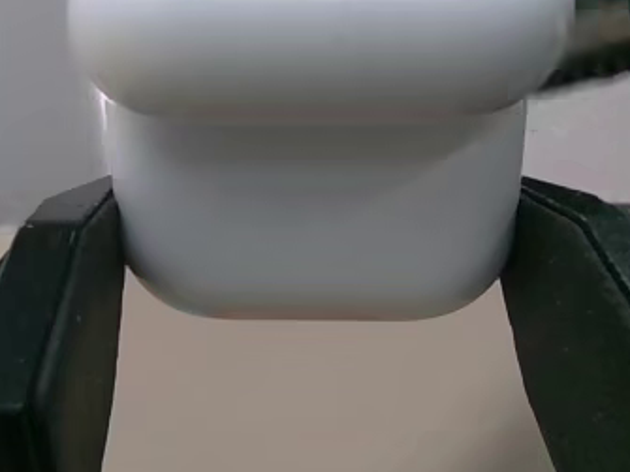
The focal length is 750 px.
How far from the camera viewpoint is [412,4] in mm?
67

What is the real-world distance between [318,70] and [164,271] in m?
0.034

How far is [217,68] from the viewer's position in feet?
0.225

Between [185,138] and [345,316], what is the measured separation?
3.0cm

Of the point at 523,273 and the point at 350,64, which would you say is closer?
the point at 350,64

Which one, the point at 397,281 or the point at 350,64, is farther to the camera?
the point at 397,281

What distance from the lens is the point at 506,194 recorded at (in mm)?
87

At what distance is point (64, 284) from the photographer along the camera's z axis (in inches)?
2.73

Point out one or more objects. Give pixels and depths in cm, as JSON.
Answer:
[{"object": "case", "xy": [322, 125], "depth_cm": 7.8}]

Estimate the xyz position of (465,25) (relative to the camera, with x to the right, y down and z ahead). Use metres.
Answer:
(0.014, -0.019, 0.067)

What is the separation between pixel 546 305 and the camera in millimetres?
85

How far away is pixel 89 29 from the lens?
0.068 m

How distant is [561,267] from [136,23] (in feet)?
0.167

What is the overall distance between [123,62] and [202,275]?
3.0cm

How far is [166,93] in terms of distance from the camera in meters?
0.071

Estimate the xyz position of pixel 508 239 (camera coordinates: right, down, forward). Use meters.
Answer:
(0.023, 0.000, 0.091)

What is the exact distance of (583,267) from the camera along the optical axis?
7.7 centimetres
